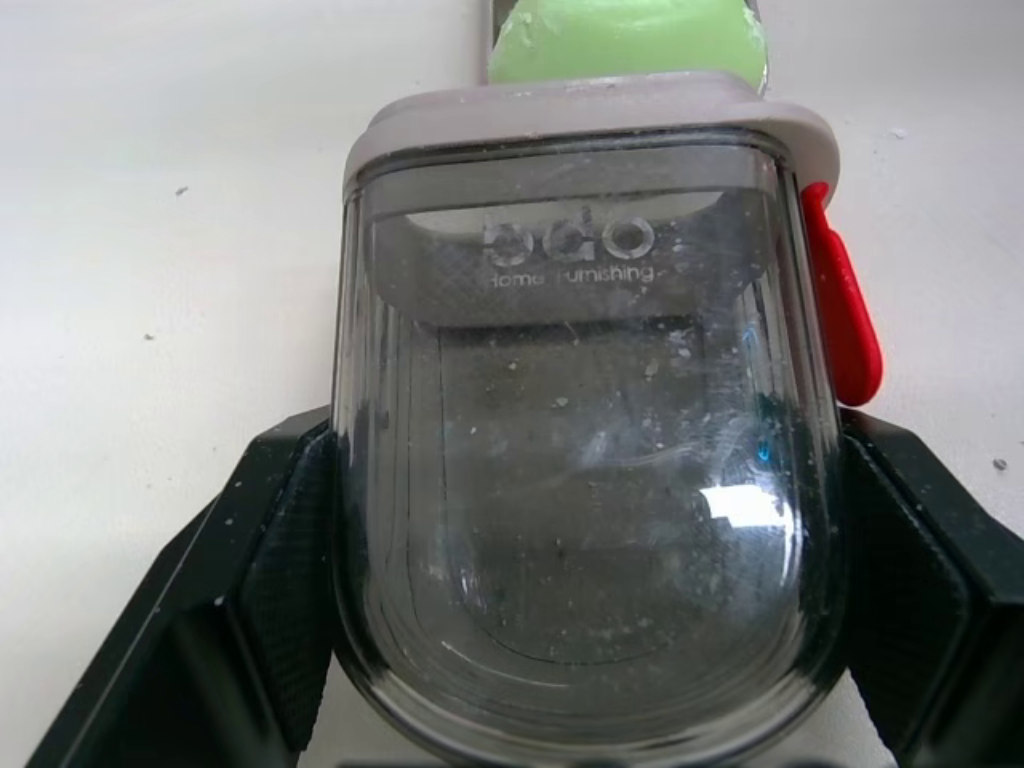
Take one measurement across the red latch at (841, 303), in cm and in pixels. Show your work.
Physical size ≈ 3.2 cm
Endpoints: (811, 184), (866, 402)
Size in the image = √((866 - 811)² + (402 - 184)²) = 225 px
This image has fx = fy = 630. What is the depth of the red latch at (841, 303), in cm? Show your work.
Distance from the camera = focal length · physical size / size in the image = 630 · 3.2 / 225 = 9.0 cm
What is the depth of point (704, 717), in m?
0.069
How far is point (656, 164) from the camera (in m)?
0.083
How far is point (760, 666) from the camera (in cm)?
6.9
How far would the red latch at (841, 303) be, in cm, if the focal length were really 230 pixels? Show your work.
Distance from the camera = focal length · physical size / size in the image = 230 · 3.2 / 225 = 3.3 cm
